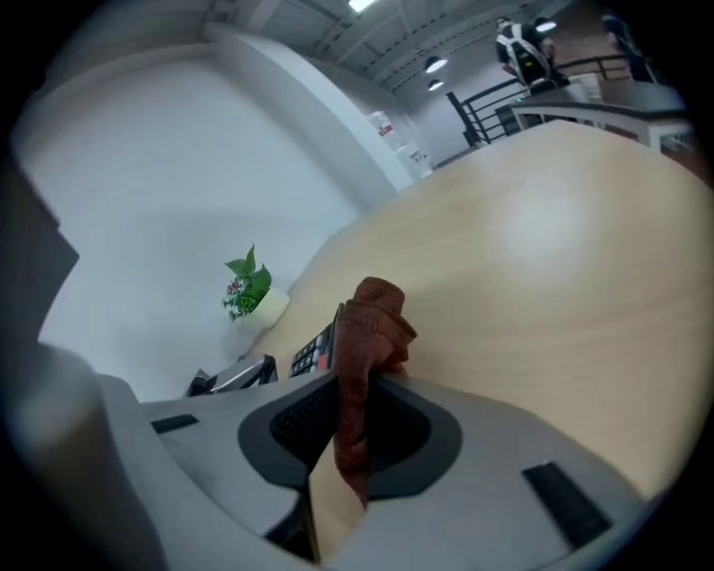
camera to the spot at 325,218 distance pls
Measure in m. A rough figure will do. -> 0.88
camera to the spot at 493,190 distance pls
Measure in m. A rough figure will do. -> 0.20
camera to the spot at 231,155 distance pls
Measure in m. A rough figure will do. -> 0.56
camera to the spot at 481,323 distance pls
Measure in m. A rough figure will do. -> 0.12
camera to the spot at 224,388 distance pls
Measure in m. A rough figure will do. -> 0.15
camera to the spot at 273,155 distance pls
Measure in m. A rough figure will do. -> 0.72
